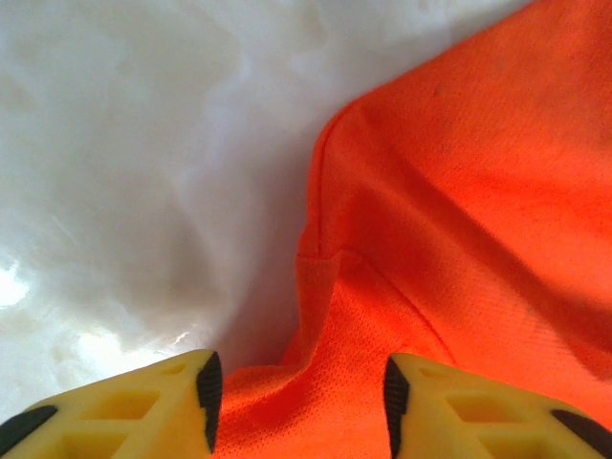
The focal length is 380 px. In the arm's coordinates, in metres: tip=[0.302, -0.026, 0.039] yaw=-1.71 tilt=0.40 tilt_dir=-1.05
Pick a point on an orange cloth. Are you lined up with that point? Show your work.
Orange cloth: at (455, 244)
Going straight down, the gripper lands at: (274, 321)
Error right in the image ≈ 0.057 m
Error up in the image ≈ 0.024 m
Image right, in the arm's axes = (cos(yaw), sin(yaw)) = (cos(-1.71), sin(-1.71)) = (-0.139, -0.990)
Image up, in the arm's axes = (-sin(yaw), cos(yaw)) = (0.990, -0.139)
Move = error right × image right + error up × image up = 0.057 × (-0.139, -0.990) + 0.024 × (0.990, -0.139) = (0.016, -0.060) m
Target = tip + move = (0.302, -0.026) + (0.016, -0.060) = (0.318, -0.086) m
Distance to move = √(0.016² + (-0.060)²) = 0.062 m
Lined up (within 0.02 m)? 0.062 ≥ 0.02, so no
